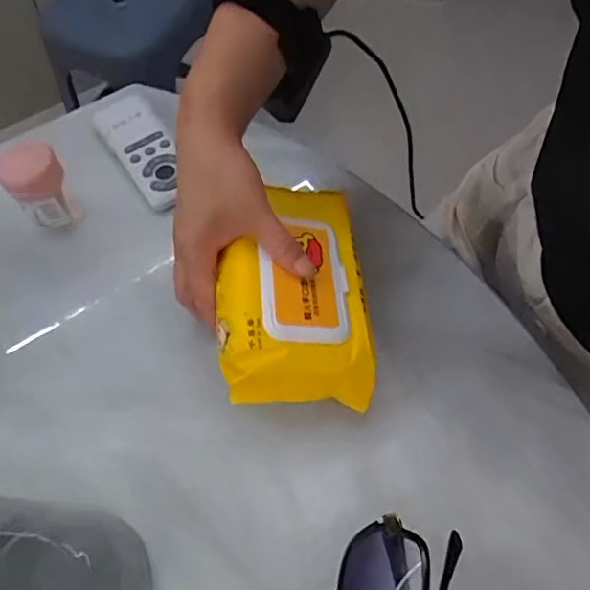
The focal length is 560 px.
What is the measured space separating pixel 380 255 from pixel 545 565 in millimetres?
257

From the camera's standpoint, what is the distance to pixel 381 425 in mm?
408

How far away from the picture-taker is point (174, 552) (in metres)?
0.376

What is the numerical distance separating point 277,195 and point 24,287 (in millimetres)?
240

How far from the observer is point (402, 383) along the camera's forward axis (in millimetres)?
417

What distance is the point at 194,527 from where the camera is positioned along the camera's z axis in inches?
15.10

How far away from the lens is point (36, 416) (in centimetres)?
43.0

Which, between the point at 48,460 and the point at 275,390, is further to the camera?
the point at 48,460

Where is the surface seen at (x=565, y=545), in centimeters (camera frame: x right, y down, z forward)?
(17.8, 16.5, 36.6)

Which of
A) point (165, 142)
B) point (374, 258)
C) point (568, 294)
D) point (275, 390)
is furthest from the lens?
point (568, 294)

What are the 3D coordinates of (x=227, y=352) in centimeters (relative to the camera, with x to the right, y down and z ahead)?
(-4.5, 3.8, 36.6)

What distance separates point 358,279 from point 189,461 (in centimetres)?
18.0

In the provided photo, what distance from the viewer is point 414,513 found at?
0.385 metres

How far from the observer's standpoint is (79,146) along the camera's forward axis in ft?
1.856

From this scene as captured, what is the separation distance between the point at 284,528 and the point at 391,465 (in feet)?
0.283

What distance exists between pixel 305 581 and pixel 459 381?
177 mm

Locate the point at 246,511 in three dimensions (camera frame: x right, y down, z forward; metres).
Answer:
(-0.034, 0.151, 0.387)

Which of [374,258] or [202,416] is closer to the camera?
[202,416]

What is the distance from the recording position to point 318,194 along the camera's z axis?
439mm

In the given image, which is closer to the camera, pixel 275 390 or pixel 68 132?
pixel 275 390

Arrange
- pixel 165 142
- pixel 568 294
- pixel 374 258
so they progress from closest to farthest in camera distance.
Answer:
pixel 374 258
pixel 165 142
pixel 568 294

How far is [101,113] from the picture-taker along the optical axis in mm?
563

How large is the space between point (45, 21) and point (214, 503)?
116.3 centimetres
